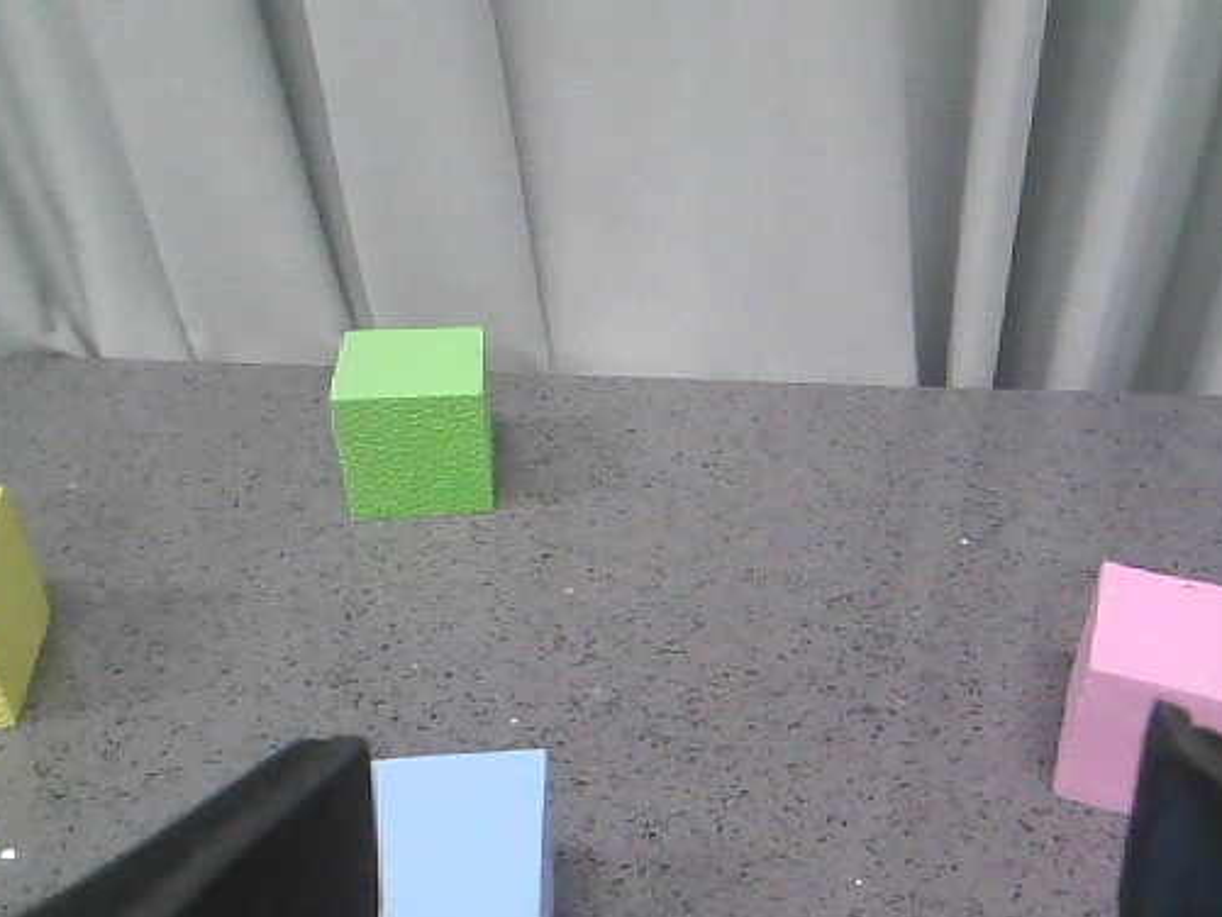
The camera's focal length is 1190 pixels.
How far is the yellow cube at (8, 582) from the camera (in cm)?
42.1
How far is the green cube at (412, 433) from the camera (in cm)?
52.7
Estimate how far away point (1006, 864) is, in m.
0.39
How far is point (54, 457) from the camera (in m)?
0.55
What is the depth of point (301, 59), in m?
0.55
